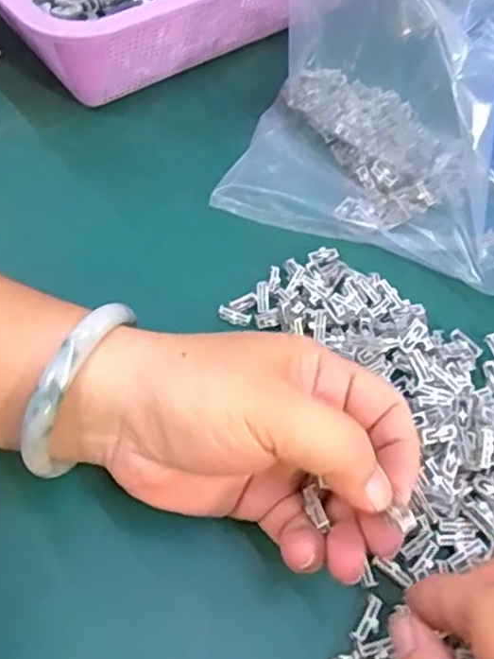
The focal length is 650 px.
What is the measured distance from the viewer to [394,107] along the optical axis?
1.270ft

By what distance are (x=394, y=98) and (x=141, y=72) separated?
0.159 metres

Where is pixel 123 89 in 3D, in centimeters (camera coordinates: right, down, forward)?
(-7.7, -15.0, 38.1)

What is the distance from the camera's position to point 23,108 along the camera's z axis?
15.07 inches

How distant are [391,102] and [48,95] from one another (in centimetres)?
21.7

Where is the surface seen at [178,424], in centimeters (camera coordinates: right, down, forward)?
(-2.2, 2.9, 21.2)

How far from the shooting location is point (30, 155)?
362 mm

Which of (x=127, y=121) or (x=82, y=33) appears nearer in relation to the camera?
(x=82, y=33)

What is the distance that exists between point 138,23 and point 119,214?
103mm

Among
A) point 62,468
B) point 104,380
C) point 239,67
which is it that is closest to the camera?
point 104,380

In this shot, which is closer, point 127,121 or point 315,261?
point 315,261

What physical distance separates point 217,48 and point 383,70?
0.111 meters

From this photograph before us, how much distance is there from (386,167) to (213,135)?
10.5cm

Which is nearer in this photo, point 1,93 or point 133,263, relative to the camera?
point 133,263

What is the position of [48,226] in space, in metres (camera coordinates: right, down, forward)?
(-0.107, -0.056, 0.337)

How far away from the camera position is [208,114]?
15.54 inches

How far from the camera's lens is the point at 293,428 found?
0.212 meters

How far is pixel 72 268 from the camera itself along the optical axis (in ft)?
1.082

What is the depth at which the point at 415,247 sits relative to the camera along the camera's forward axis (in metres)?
0.357

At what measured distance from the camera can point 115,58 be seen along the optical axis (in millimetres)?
339

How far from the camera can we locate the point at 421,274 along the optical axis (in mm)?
353

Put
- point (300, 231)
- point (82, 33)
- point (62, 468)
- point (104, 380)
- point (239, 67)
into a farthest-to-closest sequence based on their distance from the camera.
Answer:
point (239, 67), point (300, 231), point (82, 33), point (62, 468), point (104, 380)

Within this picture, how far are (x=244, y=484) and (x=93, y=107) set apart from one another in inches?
9.96
